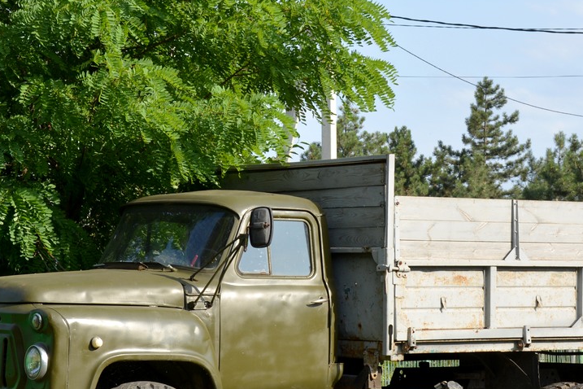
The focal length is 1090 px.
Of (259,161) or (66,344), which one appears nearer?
(66,344)

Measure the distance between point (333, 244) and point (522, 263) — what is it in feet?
4.93

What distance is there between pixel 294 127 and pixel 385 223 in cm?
178

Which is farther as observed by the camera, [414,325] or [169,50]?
[169,50]

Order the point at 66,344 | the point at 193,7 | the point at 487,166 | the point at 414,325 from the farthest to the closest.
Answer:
the point at 487,166 → the point at 193,7 → the point at 414,325 → the point at 66,344

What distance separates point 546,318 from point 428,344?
3.74 ft

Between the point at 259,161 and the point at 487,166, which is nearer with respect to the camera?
the point at 259,161

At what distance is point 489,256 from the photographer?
27.7 feet

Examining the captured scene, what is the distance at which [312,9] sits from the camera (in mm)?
9771

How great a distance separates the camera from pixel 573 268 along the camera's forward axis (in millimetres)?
8742

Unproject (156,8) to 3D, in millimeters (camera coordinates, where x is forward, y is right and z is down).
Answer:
(9243, -1130, -1556)

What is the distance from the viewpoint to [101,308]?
695 cm

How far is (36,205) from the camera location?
8642 mm

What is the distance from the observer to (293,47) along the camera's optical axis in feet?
32.3

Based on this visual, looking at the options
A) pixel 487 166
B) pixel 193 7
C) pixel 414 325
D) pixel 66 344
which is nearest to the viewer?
pixel 66 344

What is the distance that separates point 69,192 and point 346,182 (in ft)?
8.67

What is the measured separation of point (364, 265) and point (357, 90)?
98.5 inches

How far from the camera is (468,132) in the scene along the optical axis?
60760mm

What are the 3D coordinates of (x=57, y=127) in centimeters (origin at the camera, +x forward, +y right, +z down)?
(852, -181, -52)

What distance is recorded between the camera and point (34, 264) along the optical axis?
355 inches

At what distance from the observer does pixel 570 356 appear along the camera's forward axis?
32.0ft

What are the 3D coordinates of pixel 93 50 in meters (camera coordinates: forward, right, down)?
(8.67, -1.56, -1.13)

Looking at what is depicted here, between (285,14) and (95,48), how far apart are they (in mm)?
1795
